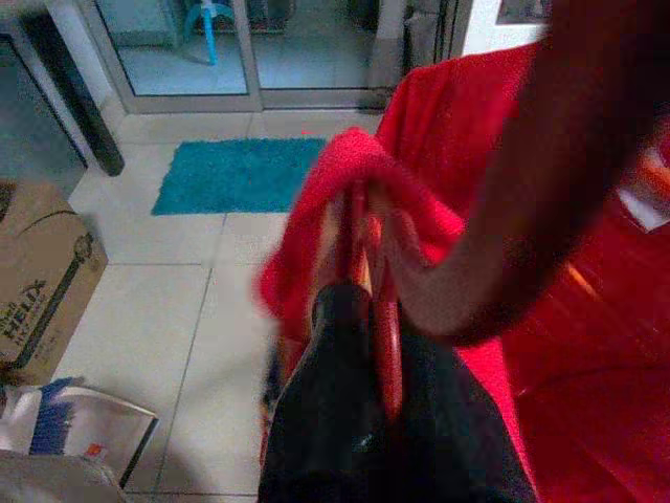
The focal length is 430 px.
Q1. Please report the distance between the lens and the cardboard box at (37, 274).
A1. About 822 mm.

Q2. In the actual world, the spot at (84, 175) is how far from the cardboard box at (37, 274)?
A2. About 494 mm.

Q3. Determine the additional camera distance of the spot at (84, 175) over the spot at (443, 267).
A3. About 1151 mm.

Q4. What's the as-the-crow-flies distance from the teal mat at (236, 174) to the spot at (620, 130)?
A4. About 1224 mm.

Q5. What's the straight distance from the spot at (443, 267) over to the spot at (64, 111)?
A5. About 1303 mm.

